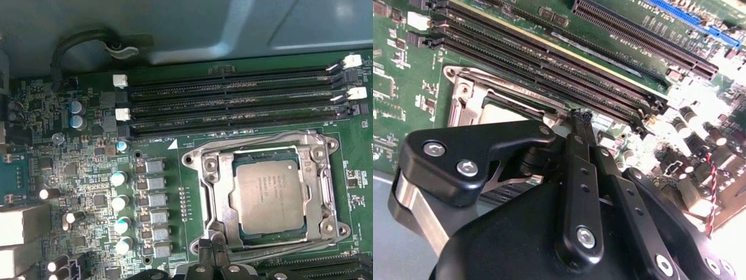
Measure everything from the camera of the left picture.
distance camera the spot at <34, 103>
17.6 centimetres.
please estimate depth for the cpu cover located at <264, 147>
16.9 centimetres.
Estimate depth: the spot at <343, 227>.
16.7 centimetres.
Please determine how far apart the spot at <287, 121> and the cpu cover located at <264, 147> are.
2.3 centimetres.
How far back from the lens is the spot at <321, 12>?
13.2 centimetres.
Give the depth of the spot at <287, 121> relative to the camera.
17.1 centimetres.
